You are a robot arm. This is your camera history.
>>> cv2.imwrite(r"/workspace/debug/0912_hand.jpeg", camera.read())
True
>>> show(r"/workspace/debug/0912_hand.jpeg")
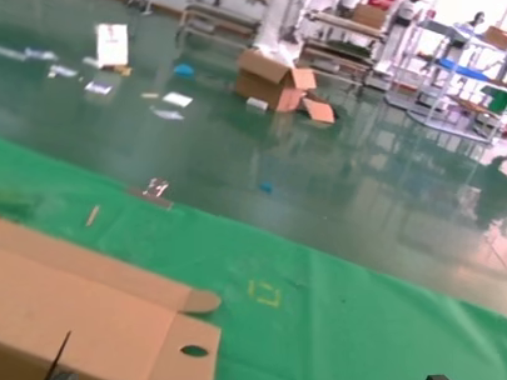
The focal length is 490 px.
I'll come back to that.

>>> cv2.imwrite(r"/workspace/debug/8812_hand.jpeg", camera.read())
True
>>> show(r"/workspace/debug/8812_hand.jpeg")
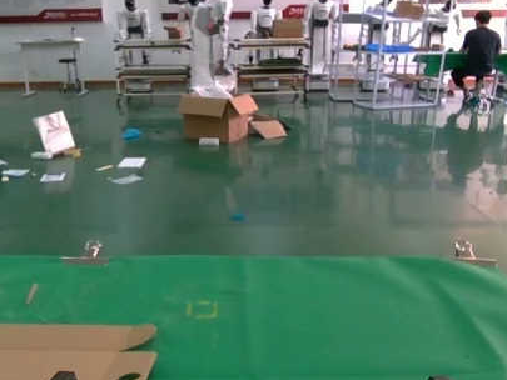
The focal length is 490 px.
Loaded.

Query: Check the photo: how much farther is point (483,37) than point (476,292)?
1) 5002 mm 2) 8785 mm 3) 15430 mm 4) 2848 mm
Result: 1
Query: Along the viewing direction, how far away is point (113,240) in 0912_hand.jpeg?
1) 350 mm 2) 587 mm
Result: 2
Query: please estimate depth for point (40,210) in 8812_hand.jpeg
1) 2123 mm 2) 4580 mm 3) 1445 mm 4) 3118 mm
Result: 4
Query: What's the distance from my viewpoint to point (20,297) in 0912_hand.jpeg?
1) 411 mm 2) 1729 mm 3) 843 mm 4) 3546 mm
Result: 1
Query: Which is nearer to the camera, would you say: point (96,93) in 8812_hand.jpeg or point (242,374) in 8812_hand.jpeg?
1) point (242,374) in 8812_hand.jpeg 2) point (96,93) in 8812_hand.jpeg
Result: 1
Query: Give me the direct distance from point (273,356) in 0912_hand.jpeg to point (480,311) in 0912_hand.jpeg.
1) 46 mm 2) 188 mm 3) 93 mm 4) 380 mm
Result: 4
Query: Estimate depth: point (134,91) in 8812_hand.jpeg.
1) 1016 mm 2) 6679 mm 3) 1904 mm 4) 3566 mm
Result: 2
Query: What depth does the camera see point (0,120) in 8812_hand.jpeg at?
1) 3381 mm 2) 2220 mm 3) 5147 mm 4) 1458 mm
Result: 3
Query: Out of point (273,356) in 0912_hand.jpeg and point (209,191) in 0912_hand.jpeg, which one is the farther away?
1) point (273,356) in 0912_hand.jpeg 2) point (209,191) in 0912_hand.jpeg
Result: 2
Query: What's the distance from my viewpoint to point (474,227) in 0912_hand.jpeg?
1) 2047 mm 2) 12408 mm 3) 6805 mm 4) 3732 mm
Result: 4
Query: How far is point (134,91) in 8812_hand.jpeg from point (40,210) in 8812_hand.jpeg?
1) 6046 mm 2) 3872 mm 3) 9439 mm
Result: 2
